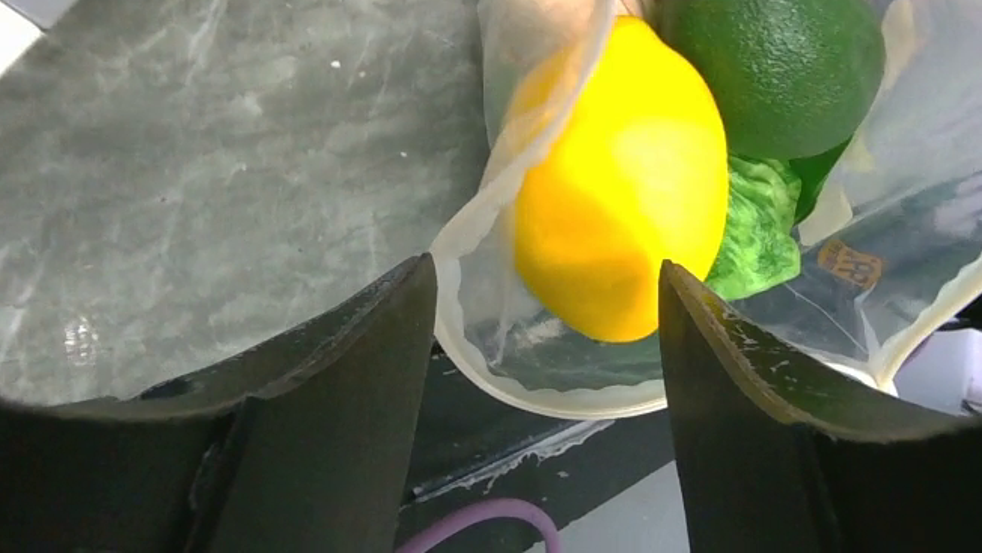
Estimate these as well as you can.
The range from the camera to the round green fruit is 18.3 centimetres.
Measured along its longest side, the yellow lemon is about 7.5 centimetres.
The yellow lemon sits 15.7 centimetres from the camera.
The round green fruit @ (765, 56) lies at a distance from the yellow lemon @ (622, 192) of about 6.3 centimetres.
